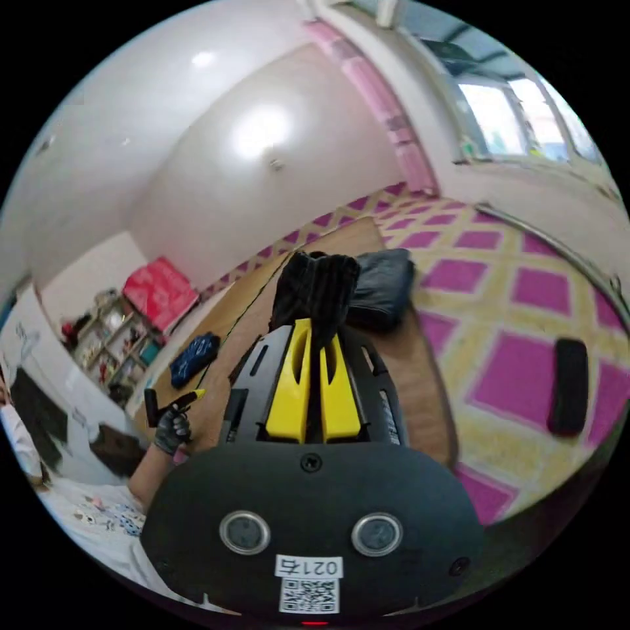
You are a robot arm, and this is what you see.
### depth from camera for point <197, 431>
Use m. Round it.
Point <197, 431> sits about 0.54m away.

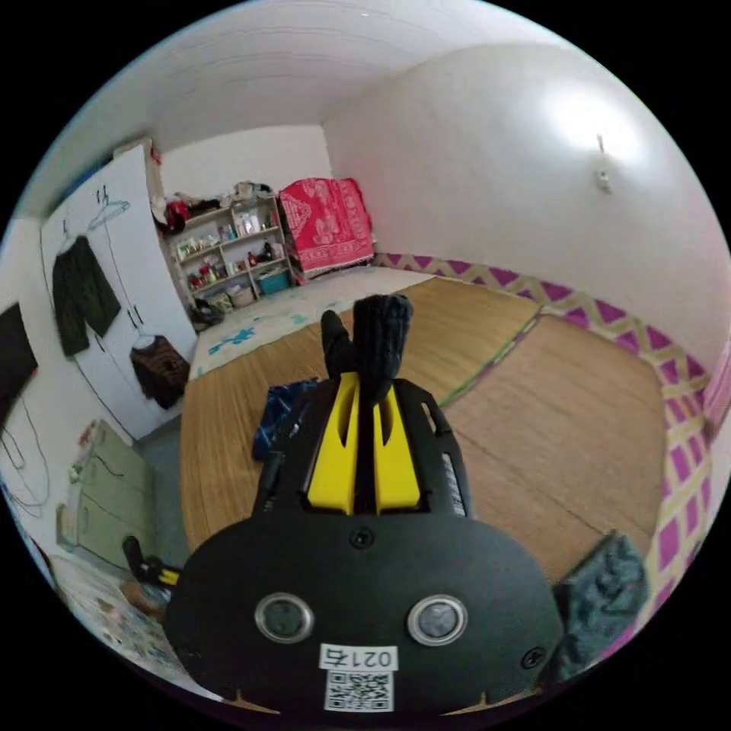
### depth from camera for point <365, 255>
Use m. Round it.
Point <365, 255> sits about 2.42m away.

